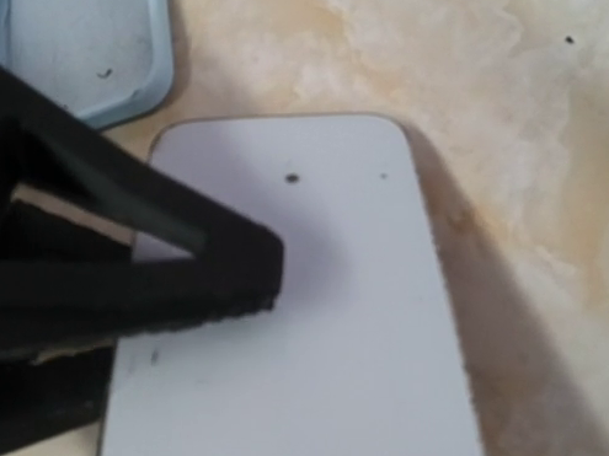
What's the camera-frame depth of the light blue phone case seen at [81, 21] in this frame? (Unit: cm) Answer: Around 22.9 cm.
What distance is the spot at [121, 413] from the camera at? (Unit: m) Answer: Around 0.109 m.
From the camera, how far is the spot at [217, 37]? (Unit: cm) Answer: Around 21.1 cm.
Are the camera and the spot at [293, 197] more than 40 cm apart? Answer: No.
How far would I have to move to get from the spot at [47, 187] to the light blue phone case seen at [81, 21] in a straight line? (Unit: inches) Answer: Around 5.0 in.
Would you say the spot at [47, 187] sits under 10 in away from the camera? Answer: Yes.
